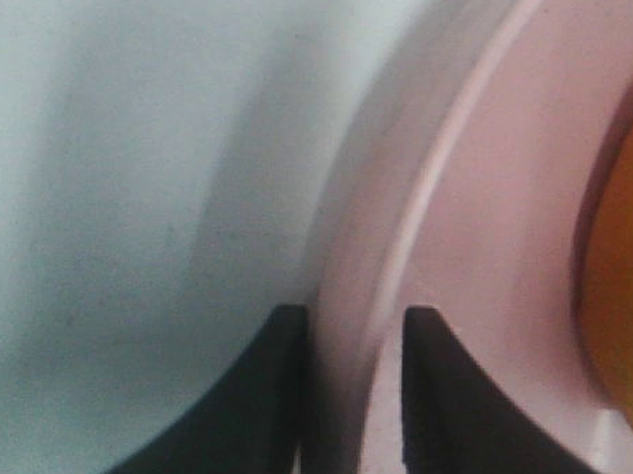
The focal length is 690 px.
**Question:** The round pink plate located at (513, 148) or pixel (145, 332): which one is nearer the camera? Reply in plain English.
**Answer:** It's pixel (145, 332).

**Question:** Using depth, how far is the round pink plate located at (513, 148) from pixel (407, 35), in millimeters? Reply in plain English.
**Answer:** Straight line: 31mm.

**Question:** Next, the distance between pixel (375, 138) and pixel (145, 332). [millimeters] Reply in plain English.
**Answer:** About 50mm, straight-line.

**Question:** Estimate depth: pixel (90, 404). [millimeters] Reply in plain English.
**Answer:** Estimated at 107mm.

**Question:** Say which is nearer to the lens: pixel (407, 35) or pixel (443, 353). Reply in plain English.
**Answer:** Pixel (443, 353) is nearer the lens.

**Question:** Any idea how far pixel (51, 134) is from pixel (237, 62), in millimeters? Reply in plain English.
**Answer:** It's about 29mm.

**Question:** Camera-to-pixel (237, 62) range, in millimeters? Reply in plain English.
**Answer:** It's roughly 108mm from the lens.

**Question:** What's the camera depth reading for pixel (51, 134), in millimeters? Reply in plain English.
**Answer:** 97mm or so.

